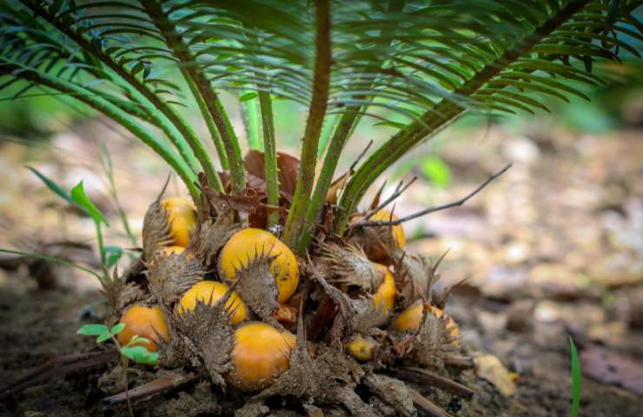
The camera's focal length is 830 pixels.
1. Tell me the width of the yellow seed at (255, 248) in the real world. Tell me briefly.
About 41 millimeters across.
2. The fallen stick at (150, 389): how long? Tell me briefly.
Roughly 49 millimeters.
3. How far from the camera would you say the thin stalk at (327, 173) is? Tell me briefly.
The camera is 437 millimeters from the thin stalk at (327, 173).
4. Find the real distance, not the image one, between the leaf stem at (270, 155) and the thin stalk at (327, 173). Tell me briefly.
About 33 millimeters, straight-line.
